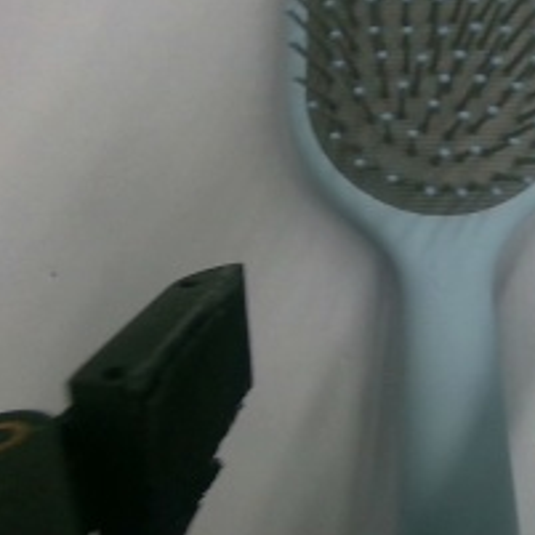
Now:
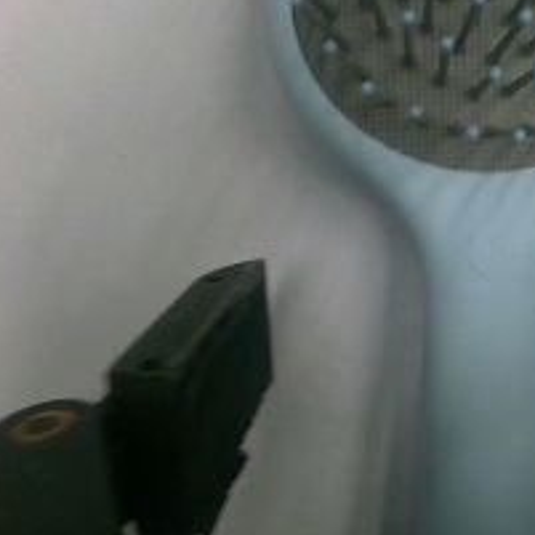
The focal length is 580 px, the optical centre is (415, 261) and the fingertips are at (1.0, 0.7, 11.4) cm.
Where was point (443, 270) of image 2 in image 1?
[413, 289]
